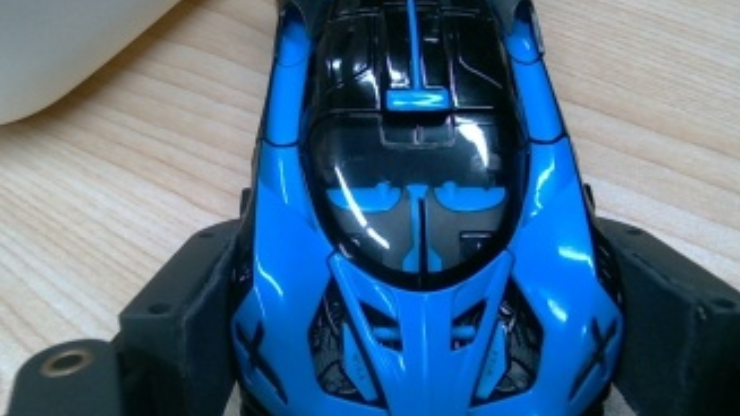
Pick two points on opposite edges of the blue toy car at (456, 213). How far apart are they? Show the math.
Actual size ≈ 5.4 cm
Edges: (245, 213), (591, 213)
Size in the image = 591 − 245 = 346 px
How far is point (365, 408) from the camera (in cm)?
6.5
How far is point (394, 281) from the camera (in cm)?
7.0
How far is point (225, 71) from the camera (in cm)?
14.4
